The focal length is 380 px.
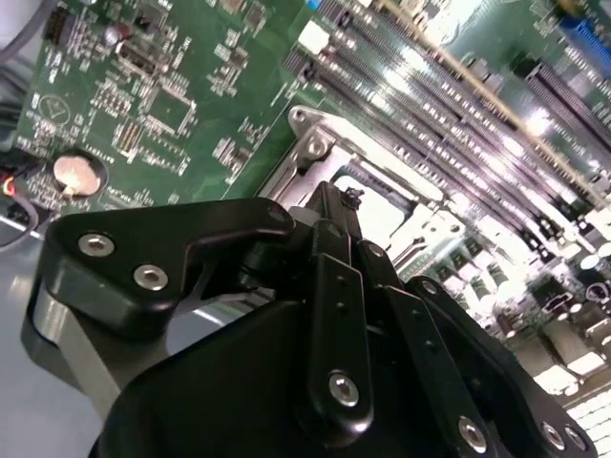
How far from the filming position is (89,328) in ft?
0.223

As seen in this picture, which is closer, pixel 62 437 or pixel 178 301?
pixel 178 301

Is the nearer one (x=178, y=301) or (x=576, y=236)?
(x=178, y=301)

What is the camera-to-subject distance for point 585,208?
0.564 ft

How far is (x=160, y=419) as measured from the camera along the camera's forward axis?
0.053 meters

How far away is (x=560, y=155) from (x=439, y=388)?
14.2 cm

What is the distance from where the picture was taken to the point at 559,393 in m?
0.212

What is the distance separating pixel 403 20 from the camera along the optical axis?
13.5cm

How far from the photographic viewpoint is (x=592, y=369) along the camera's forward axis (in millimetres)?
202

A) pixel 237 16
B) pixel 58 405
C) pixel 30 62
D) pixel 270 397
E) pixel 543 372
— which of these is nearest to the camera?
pixel 270 397

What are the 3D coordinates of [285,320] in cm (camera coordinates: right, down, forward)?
(-0.4, 2.0, 8.3)

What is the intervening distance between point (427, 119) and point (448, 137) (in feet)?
0.042

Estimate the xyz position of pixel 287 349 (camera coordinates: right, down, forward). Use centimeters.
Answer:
(-0.3, 2.5, 7.6)

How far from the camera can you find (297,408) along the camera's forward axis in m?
0.062

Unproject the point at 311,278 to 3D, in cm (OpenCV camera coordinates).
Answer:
(0.2, 1.3, 9.3)

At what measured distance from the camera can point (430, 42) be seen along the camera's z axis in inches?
5.50

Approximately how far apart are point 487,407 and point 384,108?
0.366ft

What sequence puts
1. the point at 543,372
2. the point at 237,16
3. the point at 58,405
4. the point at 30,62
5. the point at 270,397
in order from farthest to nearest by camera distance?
1. the point at 58,405
2. the point at 543,372
3. the point at 30,62
4. the point at 237,16
5. the point at 270,397

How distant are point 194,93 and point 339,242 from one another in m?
0.088

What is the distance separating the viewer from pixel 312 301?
8.4cm

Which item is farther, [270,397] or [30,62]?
[30,62]

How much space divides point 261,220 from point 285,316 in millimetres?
31
